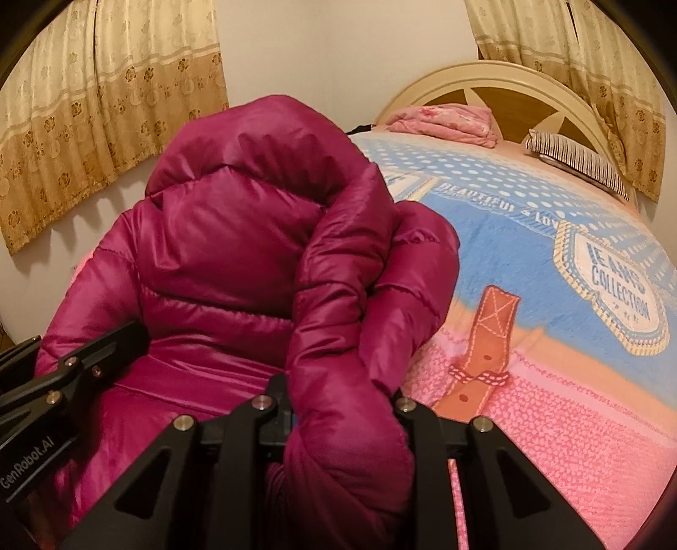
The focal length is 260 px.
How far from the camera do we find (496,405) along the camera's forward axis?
15.2 cm

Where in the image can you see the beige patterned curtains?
[110,110]

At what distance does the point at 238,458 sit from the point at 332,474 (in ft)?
0.08

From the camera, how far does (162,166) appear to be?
0.12 metres

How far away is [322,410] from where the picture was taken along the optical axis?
0.07 m

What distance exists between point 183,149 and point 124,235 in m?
0.06

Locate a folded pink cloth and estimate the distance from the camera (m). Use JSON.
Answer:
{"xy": [444, 121], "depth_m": 0.958}

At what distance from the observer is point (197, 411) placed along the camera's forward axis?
0.09m

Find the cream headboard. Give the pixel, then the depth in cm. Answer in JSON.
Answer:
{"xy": [444, 78], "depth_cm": 109.8}

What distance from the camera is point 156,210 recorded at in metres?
0.12

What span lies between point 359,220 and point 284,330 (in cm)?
6.1

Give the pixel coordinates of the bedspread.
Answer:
(550,402)

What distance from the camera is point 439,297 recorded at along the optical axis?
11.3cm

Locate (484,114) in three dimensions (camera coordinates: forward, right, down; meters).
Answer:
(1.025, 0.852, -0.978)

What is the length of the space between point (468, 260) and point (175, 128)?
57.91 inches

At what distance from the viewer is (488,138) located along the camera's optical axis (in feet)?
2.96

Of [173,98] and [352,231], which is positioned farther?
[173,98]

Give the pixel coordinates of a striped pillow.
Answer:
(576, 163)

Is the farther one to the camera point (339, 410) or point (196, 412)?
point (196, 412)

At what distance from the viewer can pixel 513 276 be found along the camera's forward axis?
260 millimetres

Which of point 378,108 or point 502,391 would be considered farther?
point 378,108

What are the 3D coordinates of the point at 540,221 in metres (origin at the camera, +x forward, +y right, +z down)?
(0.358, 0.388, -0.127)
